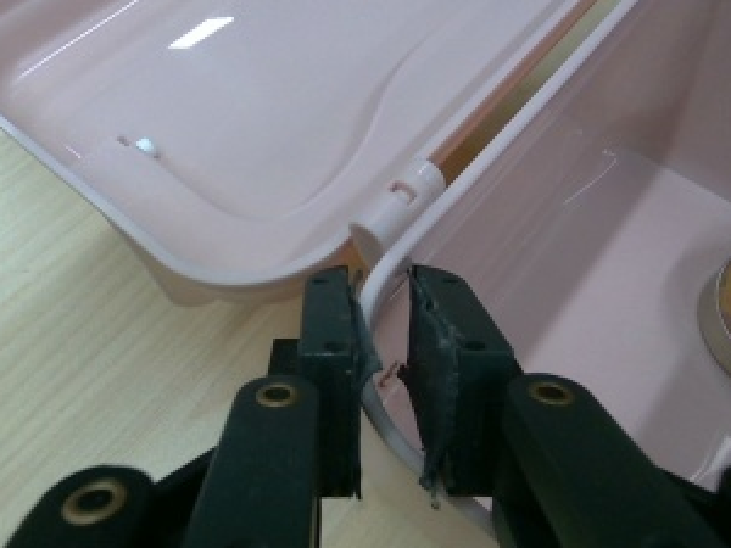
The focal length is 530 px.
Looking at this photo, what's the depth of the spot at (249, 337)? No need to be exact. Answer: ~22 centimetres
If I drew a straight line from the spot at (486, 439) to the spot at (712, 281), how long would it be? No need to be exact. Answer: ~20 centimetres
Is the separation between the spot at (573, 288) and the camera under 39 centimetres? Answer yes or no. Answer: Yes
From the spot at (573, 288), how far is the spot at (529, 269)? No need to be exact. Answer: ~2 centimetres
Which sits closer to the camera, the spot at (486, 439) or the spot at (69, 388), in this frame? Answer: The spot at (486, 439)
